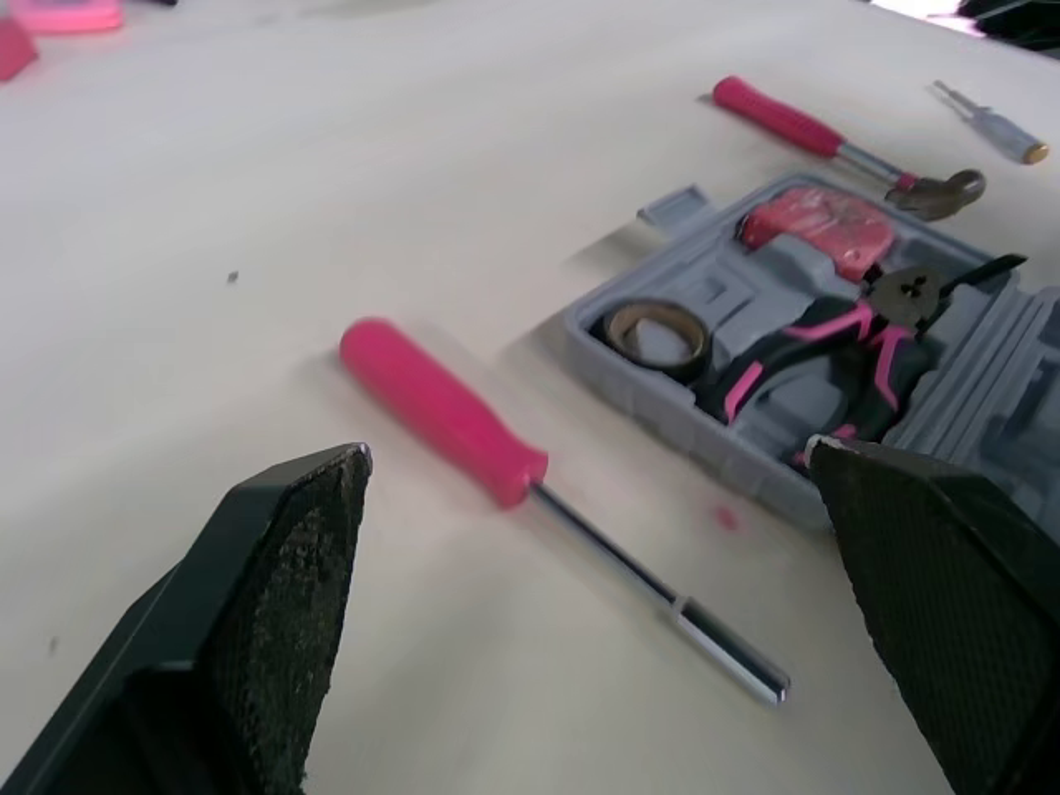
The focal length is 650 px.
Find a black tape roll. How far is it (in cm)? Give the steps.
Position in the image: (671, 315)
Edge pixels: (607, 314), (708, 355)
Size in pixels = √((708 − 607)² + (355 − 314)²) = 109 px
True size ≈ 4.1 cm
Distance = focal length × true size / size in pixels = 650 × 4.1 / 109 = 24.4 cm
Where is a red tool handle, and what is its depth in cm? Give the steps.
Position in the image: (388, 363)
Edge pixels: (419, 433), (461, 384)
Size in pixels = √((461 − 419)² + (433 − 384)²) = 65 px
True size ≈ 2.1 cm
Distance = focal length × true size / size in pixels = 650 × 2.1 / 65 = 21.0 cm
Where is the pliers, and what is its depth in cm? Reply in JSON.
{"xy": [900, 305], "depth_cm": 27.2}
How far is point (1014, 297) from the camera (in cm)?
28.3
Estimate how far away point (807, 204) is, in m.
0.32
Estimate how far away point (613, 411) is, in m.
0.23
